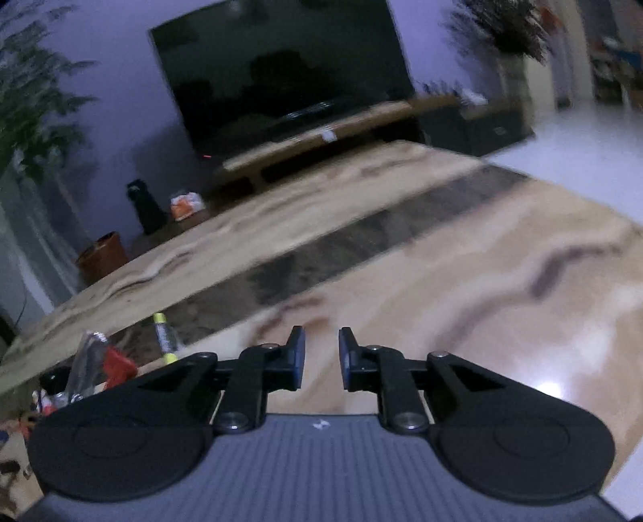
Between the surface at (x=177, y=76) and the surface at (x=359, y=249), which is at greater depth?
surface at (x=177, y=76)
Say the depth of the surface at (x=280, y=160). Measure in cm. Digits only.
107.3
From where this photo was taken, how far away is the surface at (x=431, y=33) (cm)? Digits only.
140.8
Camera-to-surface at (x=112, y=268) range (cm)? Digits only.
101.6
